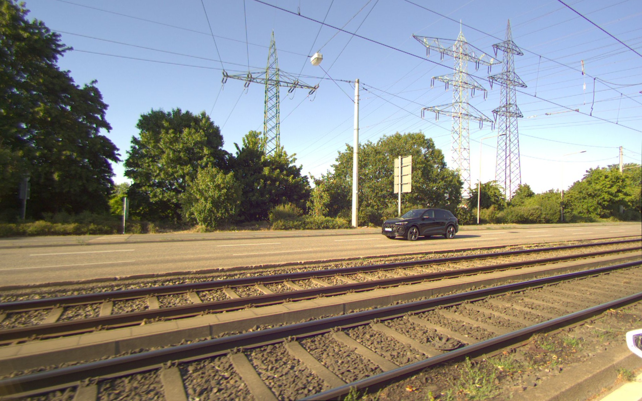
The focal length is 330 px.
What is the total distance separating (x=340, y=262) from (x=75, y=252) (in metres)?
9.04

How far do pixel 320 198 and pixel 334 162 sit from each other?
41.6ft

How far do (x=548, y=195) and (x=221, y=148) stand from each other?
1610 inches

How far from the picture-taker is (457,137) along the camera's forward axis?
58549 mm

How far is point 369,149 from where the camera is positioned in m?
35.3

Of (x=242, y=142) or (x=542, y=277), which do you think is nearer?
(x=542, y=277)

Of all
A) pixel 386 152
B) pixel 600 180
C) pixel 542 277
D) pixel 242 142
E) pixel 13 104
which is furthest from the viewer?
pixel 600 180

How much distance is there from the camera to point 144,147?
2215cm

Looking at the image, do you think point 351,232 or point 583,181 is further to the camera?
point 583,181

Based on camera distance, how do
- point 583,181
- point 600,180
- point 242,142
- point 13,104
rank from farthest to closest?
point 583,181, point 600,180, point 242,142, point 13,104

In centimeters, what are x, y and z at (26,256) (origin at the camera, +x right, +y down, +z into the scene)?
(-924, 161, 1025)

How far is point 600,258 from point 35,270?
607 inches

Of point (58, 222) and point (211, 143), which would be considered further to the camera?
point (211, 143)

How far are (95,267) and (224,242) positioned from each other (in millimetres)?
6217

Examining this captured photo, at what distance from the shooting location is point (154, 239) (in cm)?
1562

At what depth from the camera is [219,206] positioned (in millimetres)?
20513

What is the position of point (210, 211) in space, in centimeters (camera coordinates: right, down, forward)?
(-693, 52, 2012)

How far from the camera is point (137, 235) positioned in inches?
659

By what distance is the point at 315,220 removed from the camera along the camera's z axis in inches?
935

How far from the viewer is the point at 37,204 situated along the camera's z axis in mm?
20965

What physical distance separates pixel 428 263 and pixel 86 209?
2236cm

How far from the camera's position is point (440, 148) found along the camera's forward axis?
4049 centimetres

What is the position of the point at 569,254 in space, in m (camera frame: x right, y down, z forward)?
(8.16, 1.65, 10.91)
